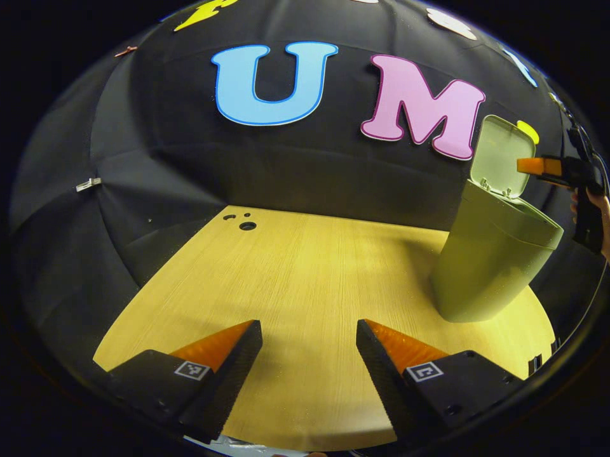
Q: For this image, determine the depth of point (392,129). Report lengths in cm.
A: ~44.2 cm
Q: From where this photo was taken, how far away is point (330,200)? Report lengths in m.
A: ~0.638 m
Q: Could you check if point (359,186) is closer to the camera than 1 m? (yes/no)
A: Yes
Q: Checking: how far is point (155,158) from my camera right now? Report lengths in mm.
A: ~547 mm
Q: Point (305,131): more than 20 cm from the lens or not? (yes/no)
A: Yes
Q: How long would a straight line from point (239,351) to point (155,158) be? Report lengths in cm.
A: ~76.8 cm
